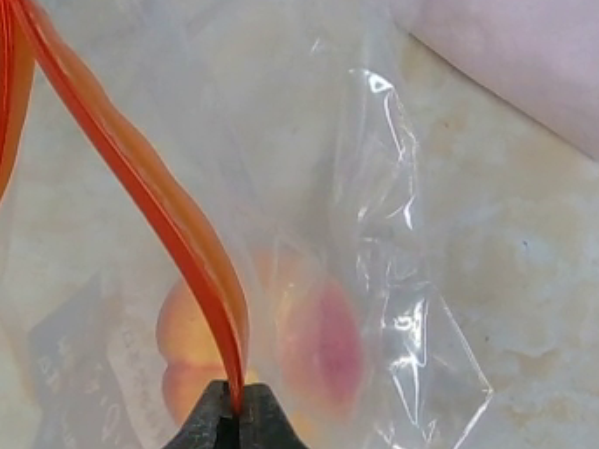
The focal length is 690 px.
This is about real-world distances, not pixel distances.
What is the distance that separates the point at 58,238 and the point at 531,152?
0.241m

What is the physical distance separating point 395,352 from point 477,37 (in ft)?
0.497

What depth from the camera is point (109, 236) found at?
0.337 metres

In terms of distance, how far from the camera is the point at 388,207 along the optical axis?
34.8 cm

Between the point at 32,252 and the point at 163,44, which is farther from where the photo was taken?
the point at 163,44

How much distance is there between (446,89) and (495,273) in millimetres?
96

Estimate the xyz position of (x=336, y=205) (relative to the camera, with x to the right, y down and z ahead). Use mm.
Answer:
(18, -9, 347)

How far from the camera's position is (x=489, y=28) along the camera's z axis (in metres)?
0.326

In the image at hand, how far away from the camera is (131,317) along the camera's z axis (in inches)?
12.98

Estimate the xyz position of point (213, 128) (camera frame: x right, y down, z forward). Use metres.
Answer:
(-0.044, -0.048, 0.350)

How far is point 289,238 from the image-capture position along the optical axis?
13.56 inches

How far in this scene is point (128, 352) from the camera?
328 millimetres

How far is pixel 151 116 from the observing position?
0.348 m

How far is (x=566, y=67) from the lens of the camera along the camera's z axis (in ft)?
1.032

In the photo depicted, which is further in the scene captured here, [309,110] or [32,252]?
[309,110]

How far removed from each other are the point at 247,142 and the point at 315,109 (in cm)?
3.8
